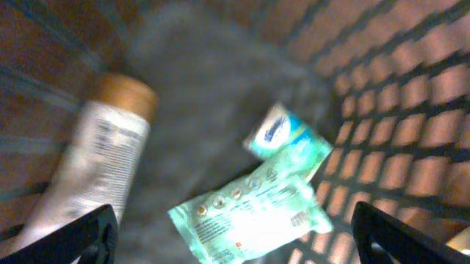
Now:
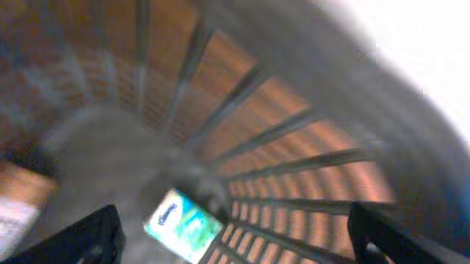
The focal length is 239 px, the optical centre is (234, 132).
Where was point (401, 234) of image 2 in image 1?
on the gripper
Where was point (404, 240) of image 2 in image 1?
on the gripper
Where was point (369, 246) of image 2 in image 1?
on the gripper
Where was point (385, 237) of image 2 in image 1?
on the gripper
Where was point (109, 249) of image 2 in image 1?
on the gripper
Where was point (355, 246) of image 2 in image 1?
on the gripper
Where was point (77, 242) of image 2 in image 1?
on the gripper
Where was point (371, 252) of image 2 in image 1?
on the gripper
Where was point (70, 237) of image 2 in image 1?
on the gripper
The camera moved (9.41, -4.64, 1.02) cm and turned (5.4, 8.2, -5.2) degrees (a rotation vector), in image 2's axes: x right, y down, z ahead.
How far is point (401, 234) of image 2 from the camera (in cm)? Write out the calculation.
In image 1: it moves with the camera, so can't triangulate
Estimated depth: about 6.9 cm
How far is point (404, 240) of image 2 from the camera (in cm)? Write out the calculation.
In image 1: it moves with the camera, so can't triangulate
Estimated depth: about 6.7 cm
